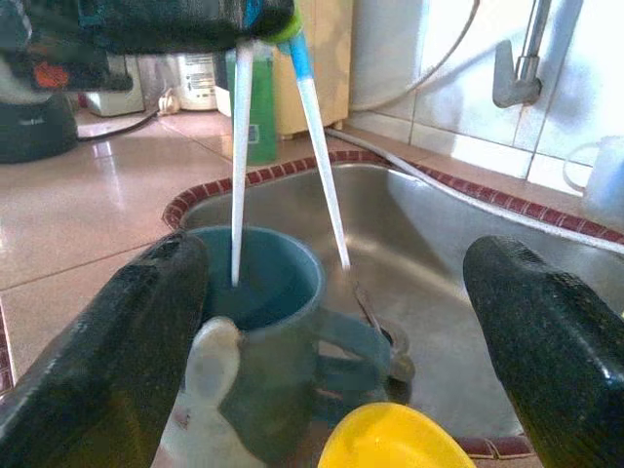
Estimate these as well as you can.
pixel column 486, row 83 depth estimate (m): 0.505
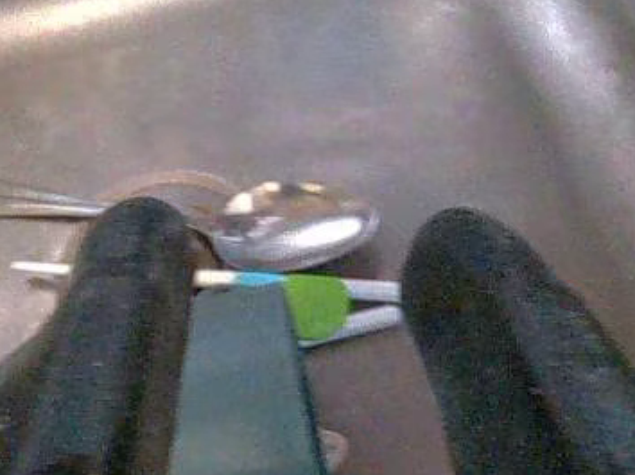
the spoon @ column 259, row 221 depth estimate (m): 0.277
